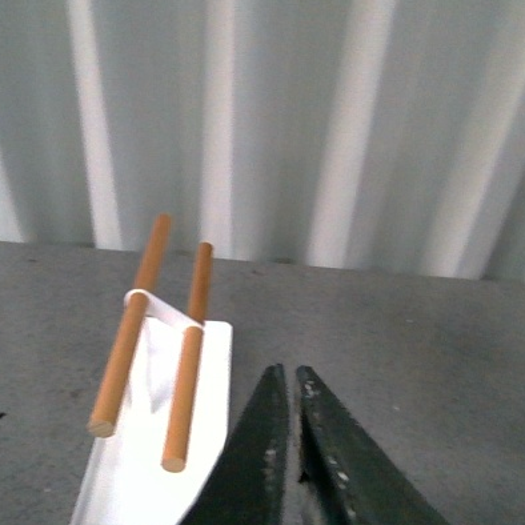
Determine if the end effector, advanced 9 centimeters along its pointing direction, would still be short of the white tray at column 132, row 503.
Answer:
yes
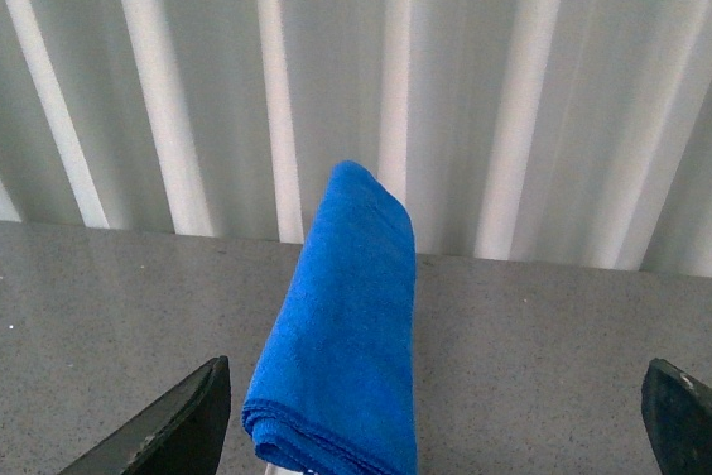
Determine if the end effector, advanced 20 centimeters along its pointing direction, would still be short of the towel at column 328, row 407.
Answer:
no
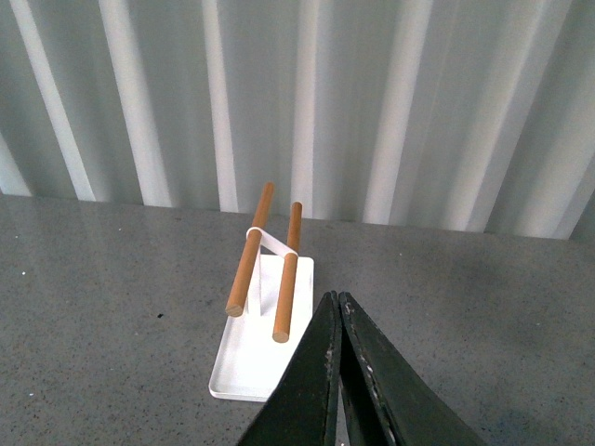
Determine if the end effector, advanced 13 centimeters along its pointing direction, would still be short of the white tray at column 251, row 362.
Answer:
yes
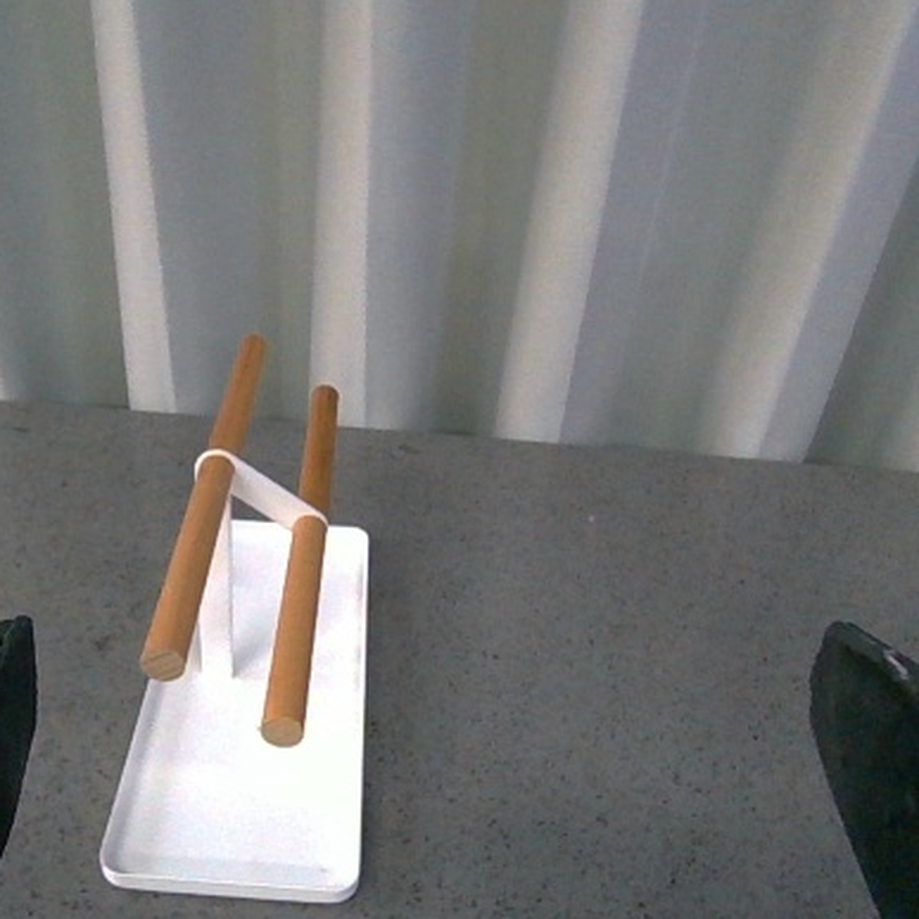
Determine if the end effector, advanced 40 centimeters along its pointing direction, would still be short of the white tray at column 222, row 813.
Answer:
no
